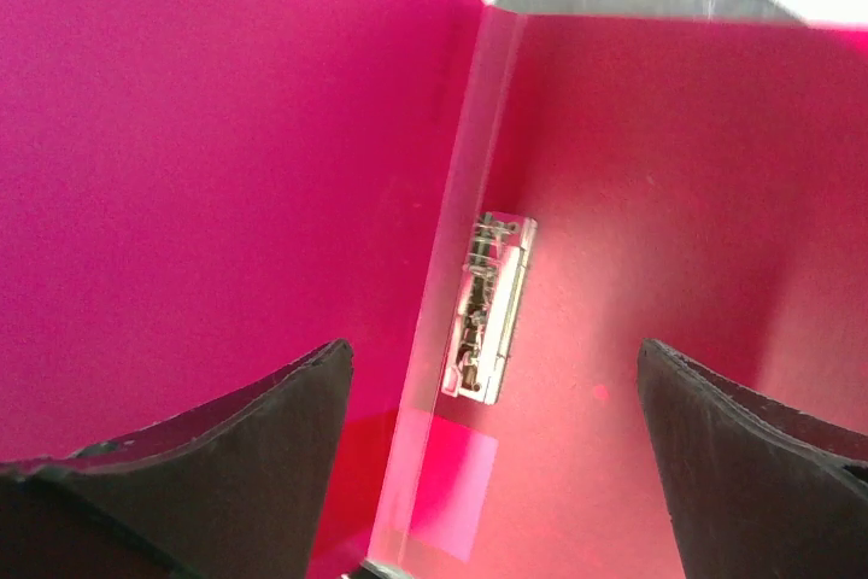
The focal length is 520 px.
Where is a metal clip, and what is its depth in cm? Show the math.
Pixel: (504, 232)
Opposite edges: (468, 396), (507, 215)
Apparent size = sqrt((507 - 468)^2 + (396 - 215)^2) = 185 px
Real size ≈ 9.8 cm
Depth = focal length * real size / apparent size = 520 * 9.8 / 185 = 27.5 cm
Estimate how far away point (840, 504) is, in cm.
6.1
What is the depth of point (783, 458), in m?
0.073
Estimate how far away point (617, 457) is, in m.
0.251
